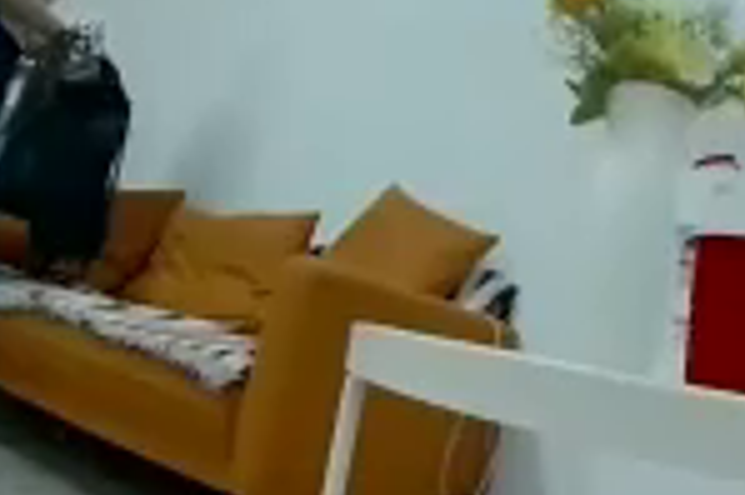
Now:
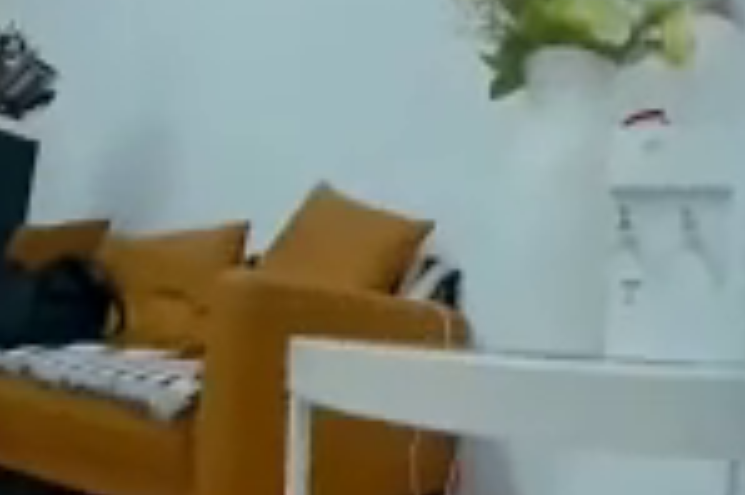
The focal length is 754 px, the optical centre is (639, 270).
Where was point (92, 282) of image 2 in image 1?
[159, 250]
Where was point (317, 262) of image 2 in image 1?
[380, 260]
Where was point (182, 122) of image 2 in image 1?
[265, 114]
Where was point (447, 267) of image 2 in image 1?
[505, 282]
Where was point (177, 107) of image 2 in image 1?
[265, 94]
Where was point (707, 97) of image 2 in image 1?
out of view
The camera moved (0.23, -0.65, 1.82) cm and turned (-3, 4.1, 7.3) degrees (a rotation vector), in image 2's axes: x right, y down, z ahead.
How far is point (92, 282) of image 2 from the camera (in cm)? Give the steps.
In image 1: (159, 250)
Lens distortion: too large to triangulate
Estimated depth: about 135.3 cm
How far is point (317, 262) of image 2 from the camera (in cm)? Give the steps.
In image 1: (380, 260)
Lens distortion: too large to triangulate
Estimated depth: about 158.0 cm
